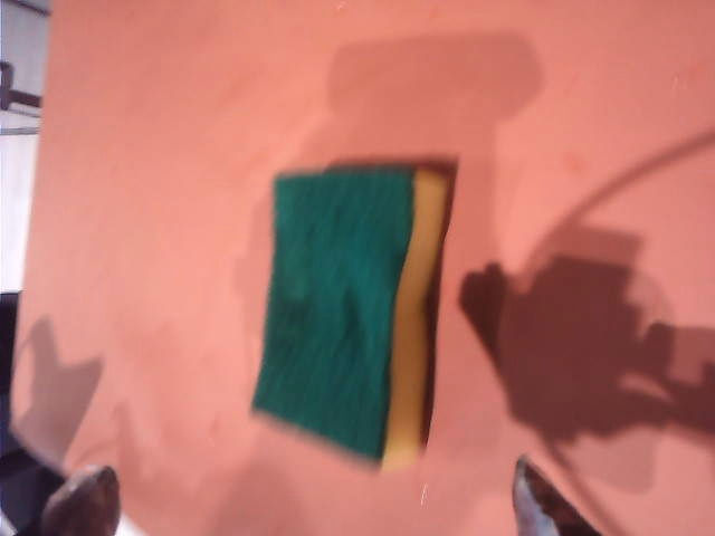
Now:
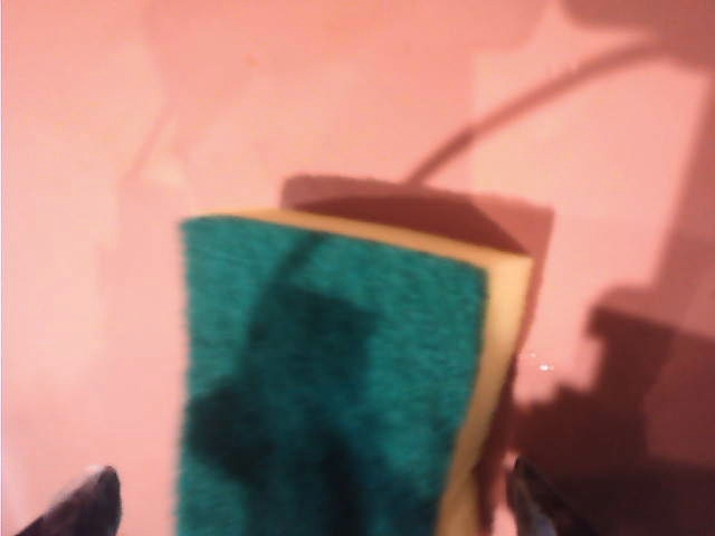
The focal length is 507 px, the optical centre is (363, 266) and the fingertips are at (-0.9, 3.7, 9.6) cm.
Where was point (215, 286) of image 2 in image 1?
[289, 209]
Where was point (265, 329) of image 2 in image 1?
[313, 229]
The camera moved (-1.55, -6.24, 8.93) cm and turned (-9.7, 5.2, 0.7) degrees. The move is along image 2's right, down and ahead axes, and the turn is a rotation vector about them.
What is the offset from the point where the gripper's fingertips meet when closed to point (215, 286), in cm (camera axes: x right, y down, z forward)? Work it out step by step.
In image 1: (289, 209)
Lens distortion: small
With the camera's turn undone = (289, 209) rotated by (9.7, -5.2, -0.7) degrees = (236, 119)
Parallax in y = 119 - 286 = -167 px
Pixels from centre = 119 - 266 = -147 px
Depth = (focal length * move down - pixels from centre * move ahead) / parallax = (507 * (-6.24) - (-147) * 8.93) / (-167) = (-3163.68 - (-1312.71)) / (-167) = -1850.97 / (-167) = 11.1 cm
Right of the camera = (x - centre x) * depth / focal length = (215 - 363) * 11.1 / 507 = -3.2 cm
Down from the camera = (y - centre y) * depth / focal length = (286 - 266) * 11.1 / 507 = 0.4 cm
From the fingertips = (right, down, depth) - fingertips = (-3.2, 0.4, 11.1) - (-0.9, 3.7, 9.6) = (-2.3, -3.3, 1.5) cm
Between the fingers? no
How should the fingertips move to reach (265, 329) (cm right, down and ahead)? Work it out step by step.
In image 1: (313, 229)
Lens distortion: small
With the camera's turn undone = (313, 229) rotated by (9.7, -5.2, -0.7) degrees = (263, 141)
Parallax in y = 141 - 329 = -188 px
Pixels from centre = 141 - 266 = -125 px
Depth = (focal length * move down - pixels from centre * move ahead) / parallax = (507 * (-6.24) - (-125) * 8.93) / (-188) = (-3163.68 - (-1116.25)) / (-188) = -2047.43 / (-188) = 10.9 cm
Right of the camera = (x - centre x) * depth / focal length = (265 - 363) * 10.9 / 507 = -2.1 cm
Down from the camera = (y - centre y) * depth / focal length = (329 - 266) * 10.9 / 507 = 1.4 cm
From the fingertips = (right, down, depth) - fingertips = (-2.1, 1.4, 10.9) - (-0.9, 3.7, 9.6) = (-1.2, -2.3, 1.3) cm
Between the fingers? no
